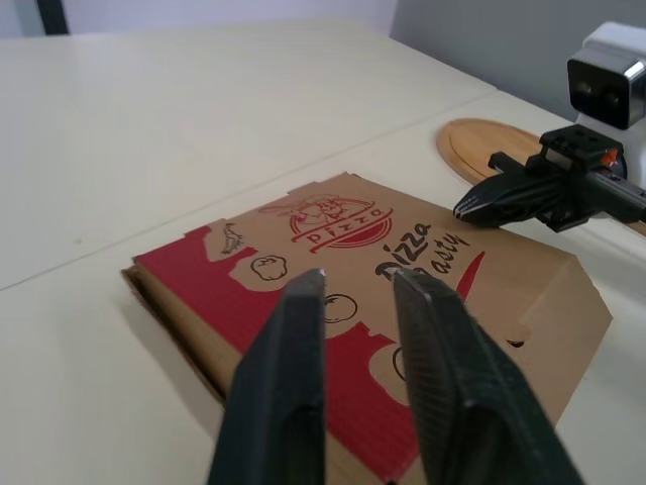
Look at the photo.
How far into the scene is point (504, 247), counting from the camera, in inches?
9.2in

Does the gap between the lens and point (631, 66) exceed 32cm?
no

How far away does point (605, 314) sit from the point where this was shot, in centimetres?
23.2cm

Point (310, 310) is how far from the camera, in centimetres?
7.8cm

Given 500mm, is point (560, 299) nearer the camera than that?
yes

